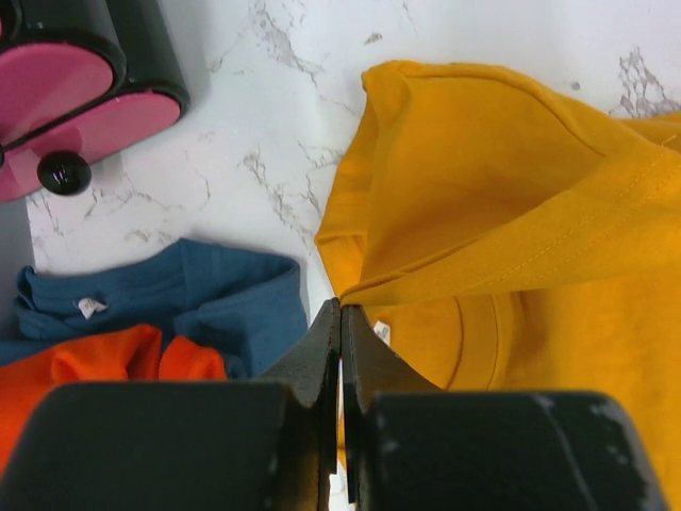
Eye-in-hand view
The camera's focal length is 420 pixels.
A string stretched from point (360, 64) to point (591, 329) would measure 21.4 cm.
Weighing point (620, 67) against point (94, 426) for camera distance, the nearer is point (94, 426).
Measured from the camera, point (59, 144) is 26.0 cm away.
The camera is separated from point (657, 444) by 22.9 cm.
